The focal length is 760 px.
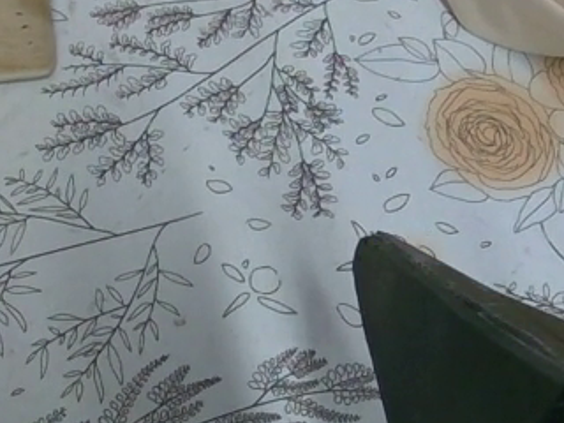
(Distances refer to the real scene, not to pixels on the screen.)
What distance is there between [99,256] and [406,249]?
0.091m

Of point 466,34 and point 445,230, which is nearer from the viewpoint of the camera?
point 445,230

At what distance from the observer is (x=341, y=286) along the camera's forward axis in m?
0.209

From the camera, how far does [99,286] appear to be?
19.5 cm

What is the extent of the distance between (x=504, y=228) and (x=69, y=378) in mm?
126

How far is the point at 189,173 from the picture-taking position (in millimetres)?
213

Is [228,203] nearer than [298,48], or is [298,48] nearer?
[228,203]

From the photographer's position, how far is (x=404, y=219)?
22.1 centimetres

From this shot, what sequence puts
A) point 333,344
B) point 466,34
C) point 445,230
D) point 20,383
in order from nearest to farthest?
point 20,383 → point 333,344 → point 445,230 → point 466,34

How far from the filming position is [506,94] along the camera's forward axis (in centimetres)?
24.6

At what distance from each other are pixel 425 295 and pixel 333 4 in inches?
5.89

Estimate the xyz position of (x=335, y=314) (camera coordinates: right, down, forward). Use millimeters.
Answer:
(13, 26, 205)

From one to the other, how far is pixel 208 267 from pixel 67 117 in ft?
0.196

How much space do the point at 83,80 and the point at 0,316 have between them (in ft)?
0.244

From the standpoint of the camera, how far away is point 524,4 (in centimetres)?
23.3

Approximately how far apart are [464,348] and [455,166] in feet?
0.429

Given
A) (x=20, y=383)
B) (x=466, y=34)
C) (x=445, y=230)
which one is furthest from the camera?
(x=466, y=34)

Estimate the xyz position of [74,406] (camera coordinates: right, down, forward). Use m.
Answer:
(-0.050, 0.047, 0.181)

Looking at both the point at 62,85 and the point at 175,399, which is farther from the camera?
the point at 62,85

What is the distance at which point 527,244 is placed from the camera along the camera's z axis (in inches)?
8.89

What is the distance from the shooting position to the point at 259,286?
0.670ft

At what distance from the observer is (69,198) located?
203 mm

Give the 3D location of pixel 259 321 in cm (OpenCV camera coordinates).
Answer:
(-0.7, 2.8, 20.0)
